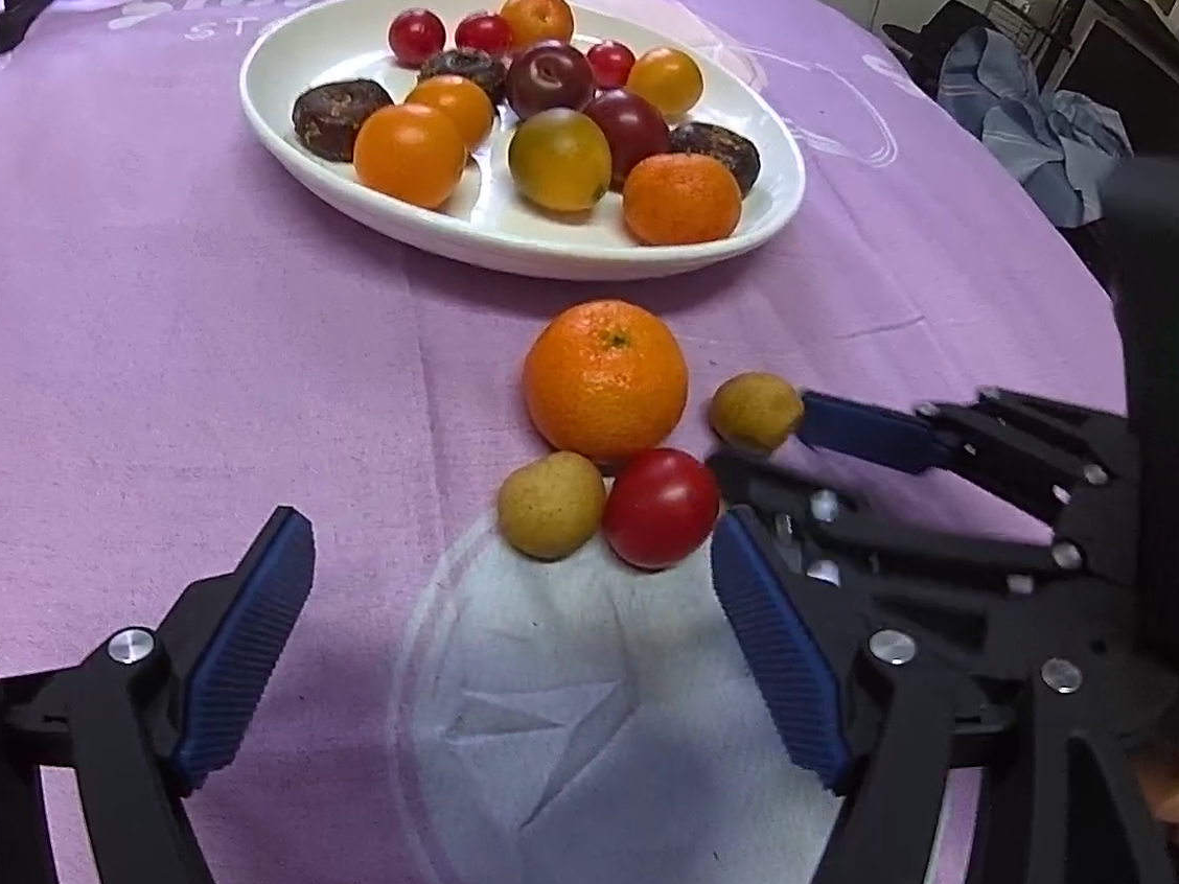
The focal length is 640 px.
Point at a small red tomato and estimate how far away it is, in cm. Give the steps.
Position in the image: (663, 503)
Edges: (635, 566), (686, 453)
Apparent span = √((686 - 635)² + (566 - 453)²) = 124 px
Real span ≈ 3.1 cm
Distance = focal length · real span / apparent span = 640 · 3.1 / 124 = 16.0 cm
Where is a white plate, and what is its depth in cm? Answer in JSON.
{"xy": [338, 40], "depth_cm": 29.7}
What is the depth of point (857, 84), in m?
0.431
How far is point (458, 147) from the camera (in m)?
0.219
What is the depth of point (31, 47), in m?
0.299
